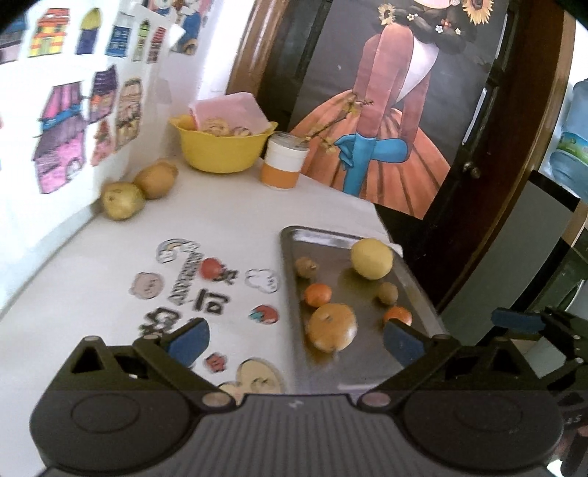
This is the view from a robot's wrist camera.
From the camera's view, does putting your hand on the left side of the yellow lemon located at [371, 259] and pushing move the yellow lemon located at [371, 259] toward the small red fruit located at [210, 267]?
no
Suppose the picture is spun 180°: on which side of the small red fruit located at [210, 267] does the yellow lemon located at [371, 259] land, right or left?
left
